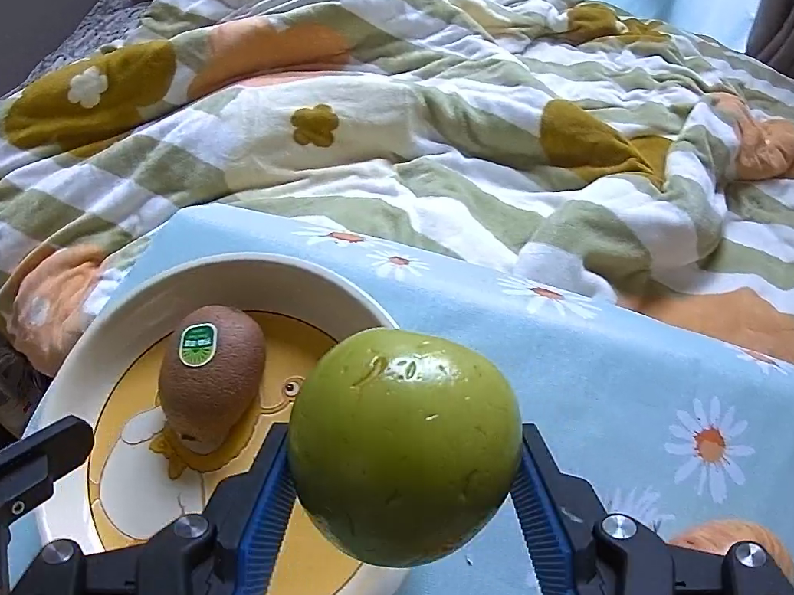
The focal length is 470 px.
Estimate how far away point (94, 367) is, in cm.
21.5
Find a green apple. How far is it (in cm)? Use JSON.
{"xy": [405, 431], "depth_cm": 8.9}
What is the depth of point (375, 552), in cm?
9.4
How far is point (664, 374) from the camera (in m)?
0.22
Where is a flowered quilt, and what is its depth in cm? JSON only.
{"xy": [490, 117], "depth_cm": 56.4}
